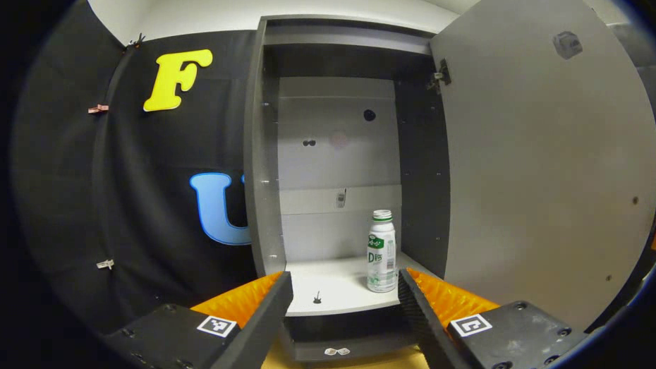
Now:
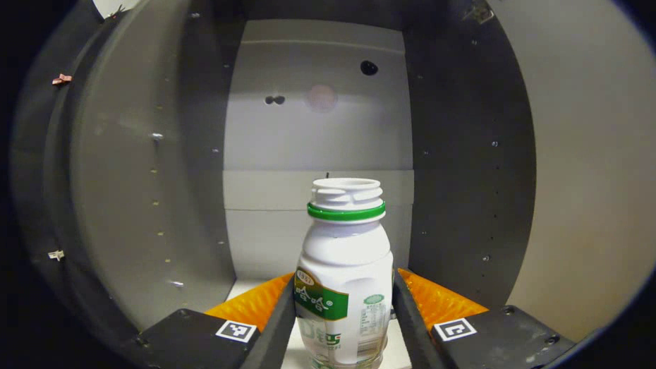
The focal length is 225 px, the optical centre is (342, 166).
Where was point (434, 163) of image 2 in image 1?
[411, 181]
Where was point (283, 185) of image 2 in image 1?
[318, 197]
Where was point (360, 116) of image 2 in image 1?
[365, 150]
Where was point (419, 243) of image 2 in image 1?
[406, 232]
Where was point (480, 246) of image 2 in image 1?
[435, 231]
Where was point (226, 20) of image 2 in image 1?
[272, 91]
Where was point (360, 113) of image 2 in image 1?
[364, 148]
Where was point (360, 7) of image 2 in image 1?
[361, 71]
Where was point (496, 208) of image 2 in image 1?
[440, 209]
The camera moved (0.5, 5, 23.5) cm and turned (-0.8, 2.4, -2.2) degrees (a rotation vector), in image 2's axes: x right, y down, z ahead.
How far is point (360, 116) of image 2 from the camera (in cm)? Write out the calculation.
Match in image 1: (365, 150)
Lens distortion: too large to triangulate
Depth ≈ 41.0 cm
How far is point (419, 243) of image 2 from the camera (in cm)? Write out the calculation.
Match in image 1: (406, 232)
Lens distortion: too large to triangulate
Depth ≈ 38.5 cm
